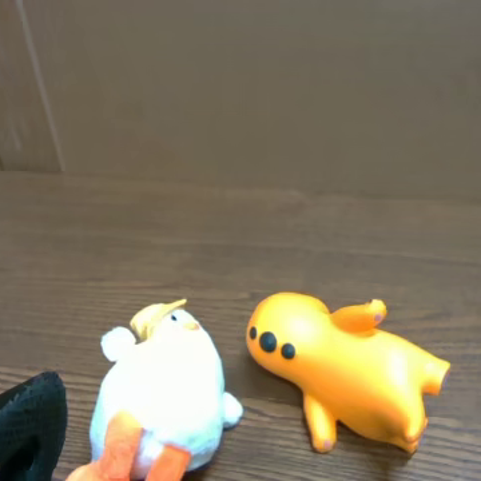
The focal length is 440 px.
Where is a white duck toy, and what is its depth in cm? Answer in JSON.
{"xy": [162, 385], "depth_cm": 23.4}
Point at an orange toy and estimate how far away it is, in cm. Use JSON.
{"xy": [361, 372], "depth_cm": 26.0}
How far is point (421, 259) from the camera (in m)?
0.470
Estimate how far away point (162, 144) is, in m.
0.624
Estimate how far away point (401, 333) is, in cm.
36.8
